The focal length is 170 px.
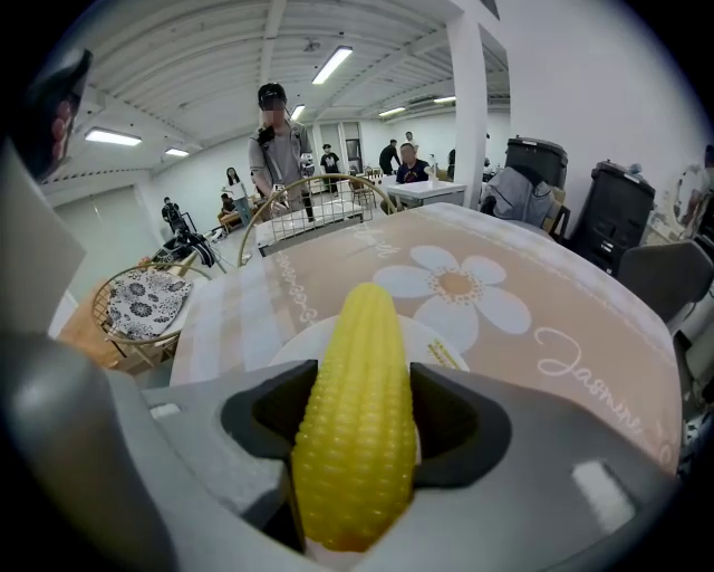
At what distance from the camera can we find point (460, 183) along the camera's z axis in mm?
1457

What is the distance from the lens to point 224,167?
354.5 centimetres

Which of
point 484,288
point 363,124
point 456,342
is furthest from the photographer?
point 363,124

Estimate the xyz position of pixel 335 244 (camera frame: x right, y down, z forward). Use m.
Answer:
(-0.047, -0.064, 0.290)

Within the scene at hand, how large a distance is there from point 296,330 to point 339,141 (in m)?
6.672

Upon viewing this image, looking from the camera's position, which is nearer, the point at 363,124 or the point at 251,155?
the point at 251,155

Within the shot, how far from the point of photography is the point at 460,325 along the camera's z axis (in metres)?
0.139

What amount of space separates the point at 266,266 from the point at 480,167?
6.621ft

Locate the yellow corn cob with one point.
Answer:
(355,415)

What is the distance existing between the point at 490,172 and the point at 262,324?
3430mm

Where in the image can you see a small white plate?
(420, 342)

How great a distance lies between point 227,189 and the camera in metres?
2.841

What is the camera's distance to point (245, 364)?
0.419 feet

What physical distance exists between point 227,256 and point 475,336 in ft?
12.078

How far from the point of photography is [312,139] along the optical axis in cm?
443.8

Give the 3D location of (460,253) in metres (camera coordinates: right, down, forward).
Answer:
(0.148, -0.041, 0.230)

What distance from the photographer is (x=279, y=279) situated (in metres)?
0.226

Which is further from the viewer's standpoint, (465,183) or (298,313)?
(465,183)

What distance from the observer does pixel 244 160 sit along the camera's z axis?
370.9 cm
